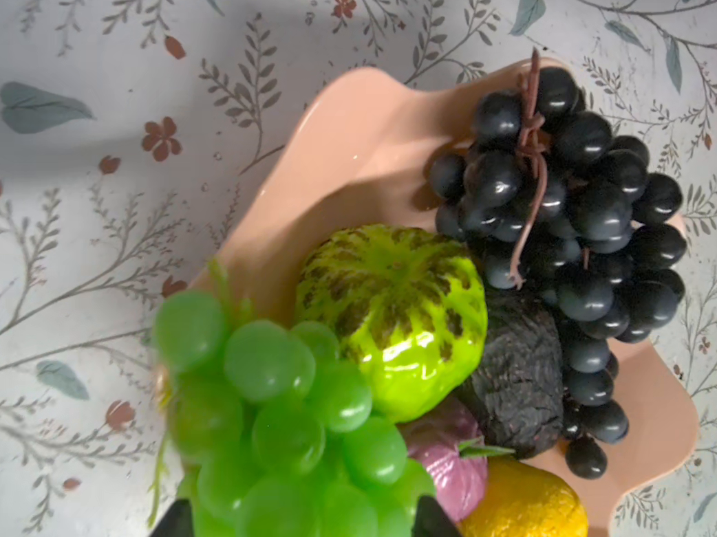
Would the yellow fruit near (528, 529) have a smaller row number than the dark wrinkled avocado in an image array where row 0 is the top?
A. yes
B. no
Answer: B. no
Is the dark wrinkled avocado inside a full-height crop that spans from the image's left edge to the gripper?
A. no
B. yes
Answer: A. no
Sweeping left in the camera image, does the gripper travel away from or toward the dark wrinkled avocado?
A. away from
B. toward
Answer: A. away from
